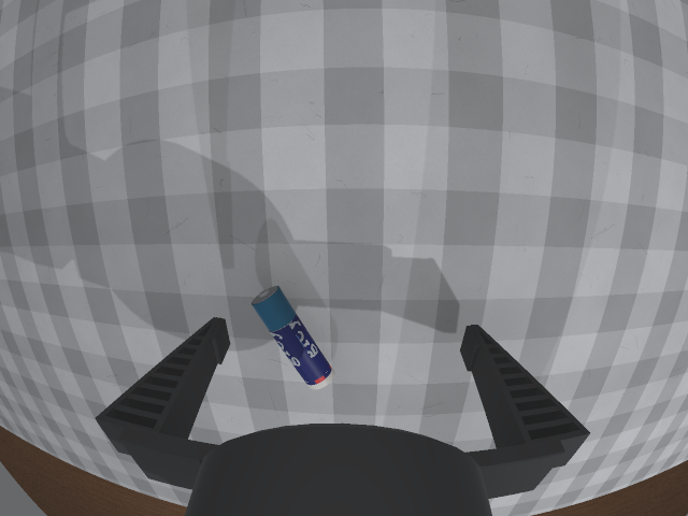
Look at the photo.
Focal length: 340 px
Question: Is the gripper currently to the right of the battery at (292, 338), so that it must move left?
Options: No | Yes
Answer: Yes

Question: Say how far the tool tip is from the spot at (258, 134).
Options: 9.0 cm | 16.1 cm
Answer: 9.0 cm

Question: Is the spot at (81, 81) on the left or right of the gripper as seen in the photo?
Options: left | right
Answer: left

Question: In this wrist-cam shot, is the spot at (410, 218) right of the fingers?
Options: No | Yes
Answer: Yes

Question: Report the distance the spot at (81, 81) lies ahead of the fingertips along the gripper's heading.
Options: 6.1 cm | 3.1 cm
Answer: 3.1 cm

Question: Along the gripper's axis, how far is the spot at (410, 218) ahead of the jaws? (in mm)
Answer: 17 mm.

